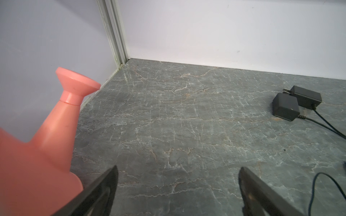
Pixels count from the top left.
Question: From the jaws, how far left or right is the pink watering can at (46, 149), in cm? Answer in JSON. Use signs: + is right.
Answer: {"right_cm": -13}

